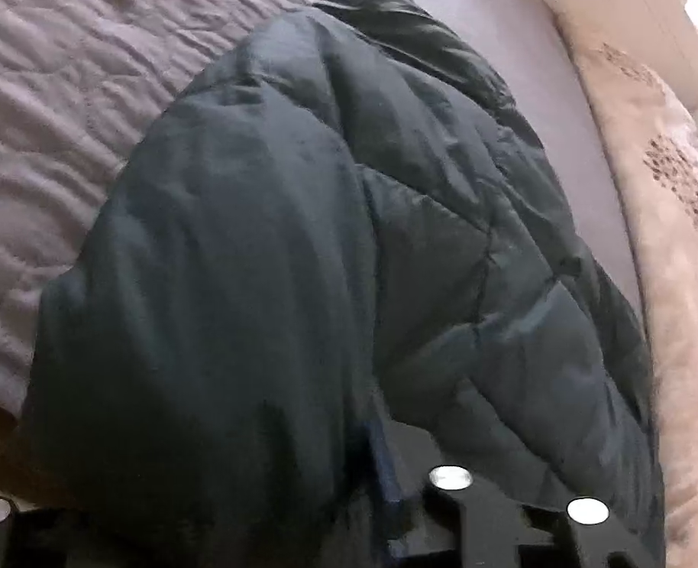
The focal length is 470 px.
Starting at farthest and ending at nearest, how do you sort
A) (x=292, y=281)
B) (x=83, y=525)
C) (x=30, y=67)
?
(x=30, y=67), (x=292, y=281), (x=83, y=525)

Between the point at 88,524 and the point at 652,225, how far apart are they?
997 mm

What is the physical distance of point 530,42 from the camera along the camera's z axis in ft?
2.778

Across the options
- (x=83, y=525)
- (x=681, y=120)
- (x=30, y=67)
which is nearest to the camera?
(x=83, y=525)

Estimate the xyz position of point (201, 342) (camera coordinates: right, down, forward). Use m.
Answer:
(-0.024, 0.010, 0.073)

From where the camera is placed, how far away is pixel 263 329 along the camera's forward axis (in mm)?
81

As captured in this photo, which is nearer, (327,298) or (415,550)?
(415,550)

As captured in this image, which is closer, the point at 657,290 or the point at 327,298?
the point at 327,298

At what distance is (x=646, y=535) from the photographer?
0.947 ft

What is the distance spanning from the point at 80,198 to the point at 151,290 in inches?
4.31

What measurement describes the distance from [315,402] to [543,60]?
39.65 inches

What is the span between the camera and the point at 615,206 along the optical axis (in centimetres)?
81.6

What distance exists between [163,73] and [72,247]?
10.6 cm

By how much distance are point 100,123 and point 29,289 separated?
8.1 centimetres

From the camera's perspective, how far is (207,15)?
23.5cm

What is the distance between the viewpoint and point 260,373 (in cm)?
7.8

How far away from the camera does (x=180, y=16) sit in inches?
8.75

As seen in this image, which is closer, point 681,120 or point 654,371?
point 654,371

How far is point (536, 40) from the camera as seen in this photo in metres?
0.916

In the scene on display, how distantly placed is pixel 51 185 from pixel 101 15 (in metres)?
0.111

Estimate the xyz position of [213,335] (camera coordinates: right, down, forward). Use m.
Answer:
(-0.022, 0.009, 0.075)

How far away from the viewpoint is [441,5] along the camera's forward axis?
20.72 inches

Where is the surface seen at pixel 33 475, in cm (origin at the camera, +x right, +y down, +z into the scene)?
(-10.3, 6.5, 12.0)
